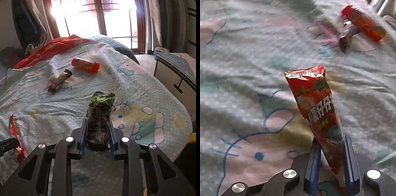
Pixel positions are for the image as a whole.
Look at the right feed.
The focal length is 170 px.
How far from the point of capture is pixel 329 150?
0.329 feet

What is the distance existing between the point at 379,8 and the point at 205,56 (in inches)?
83.99

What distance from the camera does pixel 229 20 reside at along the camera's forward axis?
0.617 feet

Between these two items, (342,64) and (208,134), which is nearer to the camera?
(208,134)

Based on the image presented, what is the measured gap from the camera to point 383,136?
0.512ft

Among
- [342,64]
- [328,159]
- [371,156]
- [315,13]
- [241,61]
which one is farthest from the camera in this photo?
[315,13]

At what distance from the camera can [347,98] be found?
0.563ft

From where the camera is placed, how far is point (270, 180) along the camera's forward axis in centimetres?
7.2

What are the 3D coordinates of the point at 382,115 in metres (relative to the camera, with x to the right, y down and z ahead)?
(0.094, 0.020, 0.170)

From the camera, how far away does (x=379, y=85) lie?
0.643ft

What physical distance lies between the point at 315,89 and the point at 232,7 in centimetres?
21.0

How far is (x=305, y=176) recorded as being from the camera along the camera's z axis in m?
0.075

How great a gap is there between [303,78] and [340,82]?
107mm

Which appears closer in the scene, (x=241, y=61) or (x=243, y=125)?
(x=243, y=125)

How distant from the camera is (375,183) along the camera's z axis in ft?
0.204

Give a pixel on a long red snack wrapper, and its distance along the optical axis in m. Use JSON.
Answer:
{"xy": [315, 104], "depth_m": 0.086}

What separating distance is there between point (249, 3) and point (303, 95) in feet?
0.710

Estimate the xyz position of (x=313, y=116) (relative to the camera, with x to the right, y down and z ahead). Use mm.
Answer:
(8, 10, 89)
